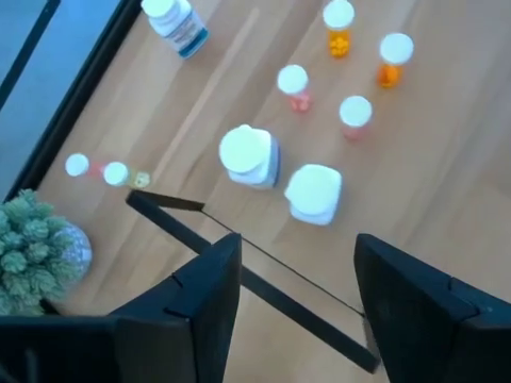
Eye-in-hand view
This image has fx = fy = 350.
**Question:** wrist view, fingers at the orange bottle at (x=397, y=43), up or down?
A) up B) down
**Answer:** A) up

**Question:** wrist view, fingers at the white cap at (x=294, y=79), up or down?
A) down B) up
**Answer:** B) up

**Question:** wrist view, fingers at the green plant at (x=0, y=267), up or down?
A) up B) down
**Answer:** B) down

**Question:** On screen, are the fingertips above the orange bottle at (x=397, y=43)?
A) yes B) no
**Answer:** B) no

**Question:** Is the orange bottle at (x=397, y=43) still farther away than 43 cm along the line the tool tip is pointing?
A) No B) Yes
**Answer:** A) No

